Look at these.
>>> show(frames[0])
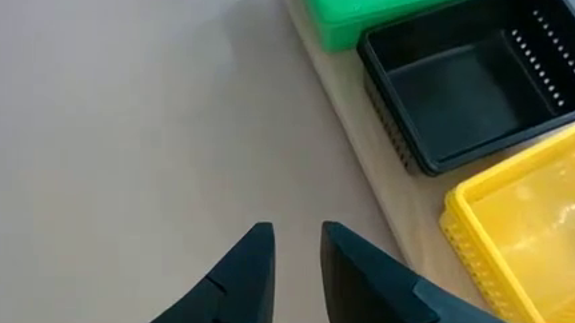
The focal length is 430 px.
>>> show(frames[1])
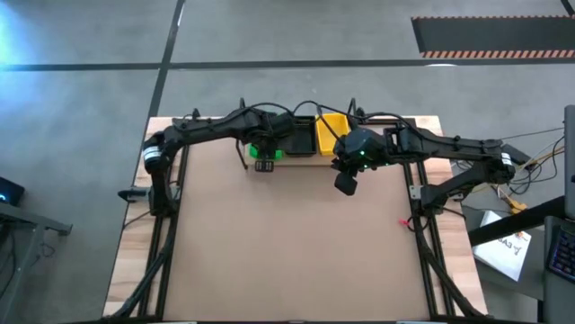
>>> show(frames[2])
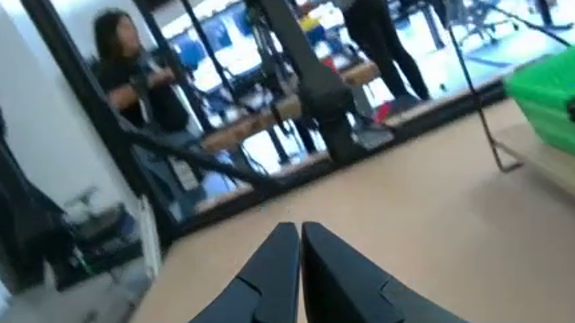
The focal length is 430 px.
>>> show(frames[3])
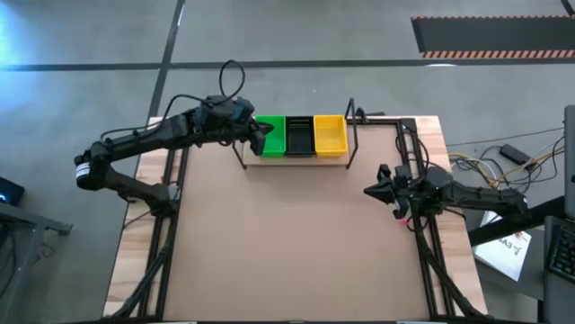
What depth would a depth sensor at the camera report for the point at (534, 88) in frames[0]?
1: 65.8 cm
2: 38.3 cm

2

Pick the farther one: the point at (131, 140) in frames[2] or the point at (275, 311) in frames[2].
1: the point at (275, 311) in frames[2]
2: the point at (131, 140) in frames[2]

2

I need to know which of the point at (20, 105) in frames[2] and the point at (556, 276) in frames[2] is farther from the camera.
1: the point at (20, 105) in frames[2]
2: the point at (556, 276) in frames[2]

1

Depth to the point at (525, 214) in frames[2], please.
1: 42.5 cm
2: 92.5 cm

1

